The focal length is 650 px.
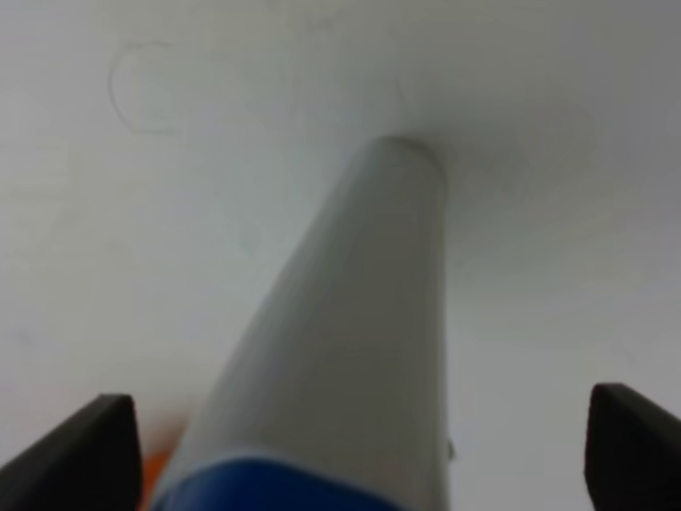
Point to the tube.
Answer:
(351, 320)

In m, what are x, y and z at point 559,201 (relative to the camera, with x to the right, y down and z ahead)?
(0.071, -0.018, 0.213)

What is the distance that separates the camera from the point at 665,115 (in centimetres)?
20.1

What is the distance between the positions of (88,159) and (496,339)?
0.151m

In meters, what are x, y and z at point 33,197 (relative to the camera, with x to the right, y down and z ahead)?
(-0.101, -0.019, 0.213)

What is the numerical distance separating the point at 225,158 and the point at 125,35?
4.5cm

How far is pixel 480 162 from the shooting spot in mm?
210

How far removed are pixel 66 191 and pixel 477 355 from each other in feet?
0.497

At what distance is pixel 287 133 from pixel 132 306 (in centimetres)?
8.3

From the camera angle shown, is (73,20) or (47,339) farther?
(47,339)

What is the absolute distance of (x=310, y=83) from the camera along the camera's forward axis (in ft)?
0.634

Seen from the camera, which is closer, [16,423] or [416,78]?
[416,78]

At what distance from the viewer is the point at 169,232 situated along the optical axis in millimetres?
215

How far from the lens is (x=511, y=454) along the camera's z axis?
248mm

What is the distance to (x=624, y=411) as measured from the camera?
0.377 feet

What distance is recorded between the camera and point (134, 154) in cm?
20.5

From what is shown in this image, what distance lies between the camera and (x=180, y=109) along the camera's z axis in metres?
0.199

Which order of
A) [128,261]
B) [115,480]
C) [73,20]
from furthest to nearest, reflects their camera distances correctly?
1. [128,261]
2. [73,20]
3. [115,480]
